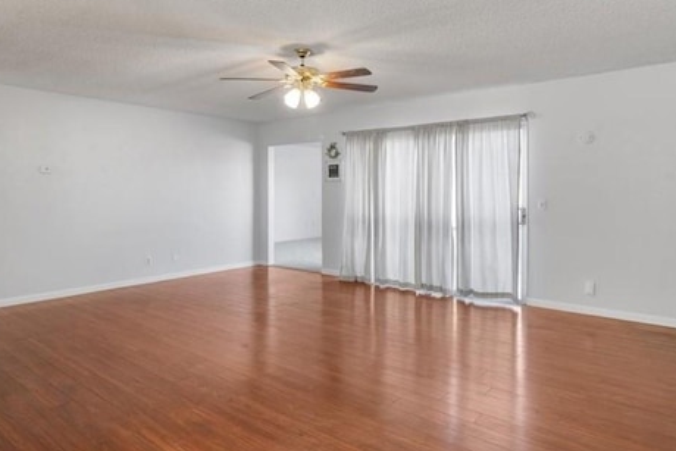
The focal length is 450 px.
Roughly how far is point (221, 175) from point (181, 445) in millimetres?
5575

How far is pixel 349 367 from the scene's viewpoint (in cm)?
338

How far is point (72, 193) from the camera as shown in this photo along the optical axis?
18.7 feet

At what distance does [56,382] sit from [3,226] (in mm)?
2971

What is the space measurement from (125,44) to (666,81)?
4.90 m

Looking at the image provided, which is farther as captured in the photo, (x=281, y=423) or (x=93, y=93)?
(x=93, y=93)

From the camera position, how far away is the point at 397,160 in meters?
6.09

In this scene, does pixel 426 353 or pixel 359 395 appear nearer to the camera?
pixel 359 395

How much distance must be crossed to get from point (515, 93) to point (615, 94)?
3.28 ft

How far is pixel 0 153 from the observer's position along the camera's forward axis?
5.06 metres

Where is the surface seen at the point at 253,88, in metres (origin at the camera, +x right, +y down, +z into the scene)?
(-1.00, -1.63, 5.29)

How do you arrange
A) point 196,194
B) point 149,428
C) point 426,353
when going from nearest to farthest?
point 149,428
point 426,353
point 196,194

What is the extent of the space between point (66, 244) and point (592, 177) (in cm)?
617

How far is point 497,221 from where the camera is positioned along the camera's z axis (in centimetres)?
525

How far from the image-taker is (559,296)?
4985mm

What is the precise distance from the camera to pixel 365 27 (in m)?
3.31

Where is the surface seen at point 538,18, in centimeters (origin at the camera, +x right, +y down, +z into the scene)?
(141, -146, 315)

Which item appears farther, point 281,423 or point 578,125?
point 578,125

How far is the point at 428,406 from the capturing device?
280 centimetres

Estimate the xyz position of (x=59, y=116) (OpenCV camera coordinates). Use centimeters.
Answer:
(-346, -136, 553)

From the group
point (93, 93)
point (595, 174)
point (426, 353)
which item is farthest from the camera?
point (93, 93)

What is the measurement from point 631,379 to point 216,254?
5.87 m

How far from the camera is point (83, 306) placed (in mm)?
5157
